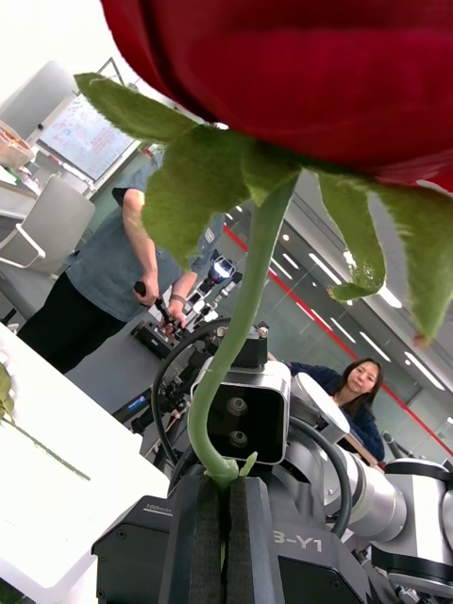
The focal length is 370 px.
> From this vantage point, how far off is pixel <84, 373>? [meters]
2.9 meters
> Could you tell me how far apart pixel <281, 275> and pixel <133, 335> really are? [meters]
2.5 meters
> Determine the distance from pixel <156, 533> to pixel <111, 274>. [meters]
1.3 meters
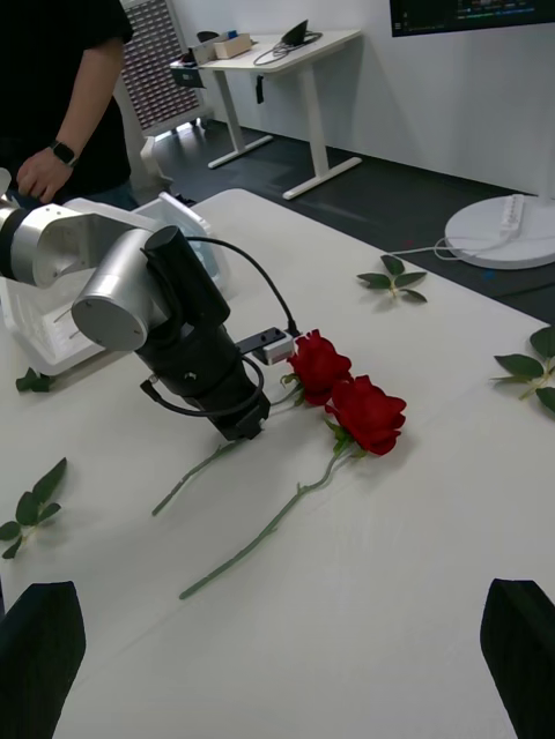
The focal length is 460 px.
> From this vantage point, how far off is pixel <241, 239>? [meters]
1.0 meters
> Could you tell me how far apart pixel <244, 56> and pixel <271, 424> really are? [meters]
2.9 meters
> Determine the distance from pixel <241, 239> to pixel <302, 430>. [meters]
0.5 meters
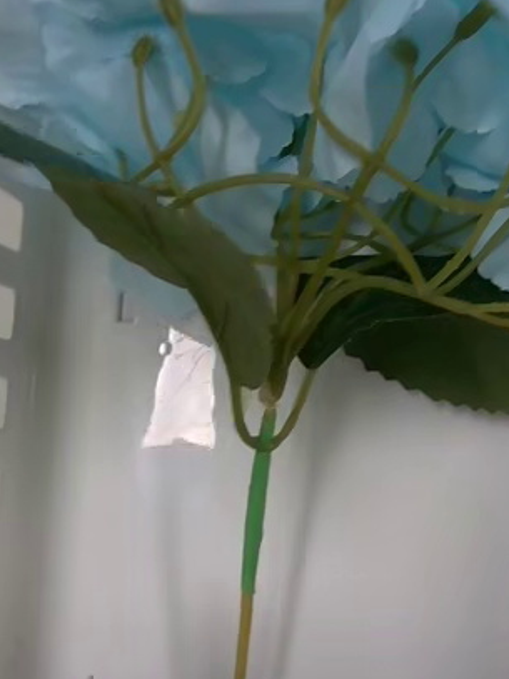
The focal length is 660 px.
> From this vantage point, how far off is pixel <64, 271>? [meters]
0.2 meters
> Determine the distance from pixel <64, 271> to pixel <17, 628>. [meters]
0.1 meters
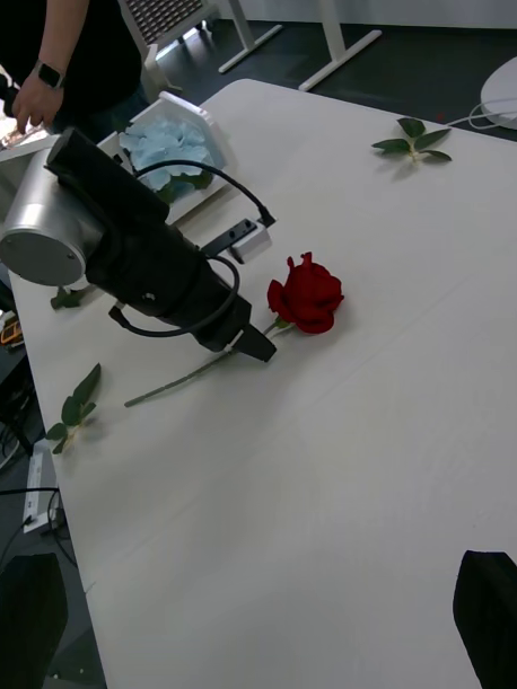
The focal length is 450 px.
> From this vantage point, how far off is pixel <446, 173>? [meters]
0.6 meters
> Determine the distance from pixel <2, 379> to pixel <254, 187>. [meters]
1.6 meters
